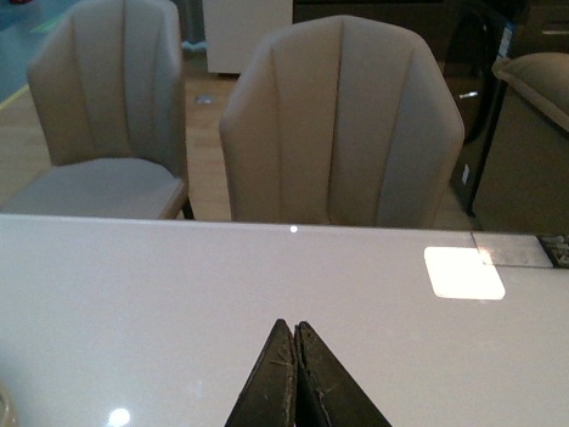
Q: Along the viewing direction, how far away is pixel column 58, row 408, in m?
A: about 0.462 m
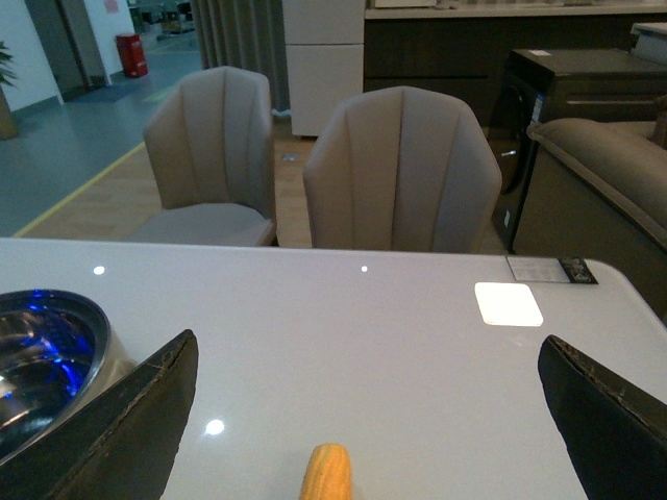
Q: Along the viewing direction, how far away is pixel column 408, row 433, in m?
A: about 0.467 m
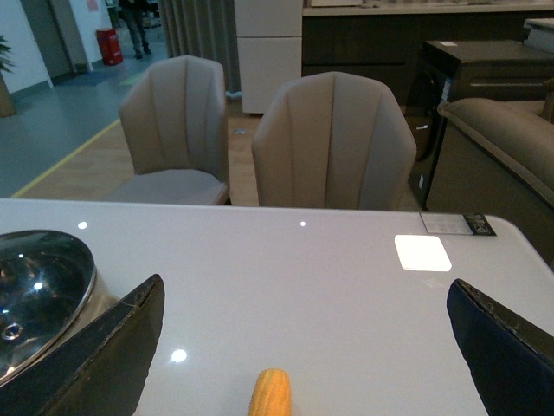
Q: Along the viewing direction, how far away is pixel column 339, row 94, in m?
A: about 1.042 m
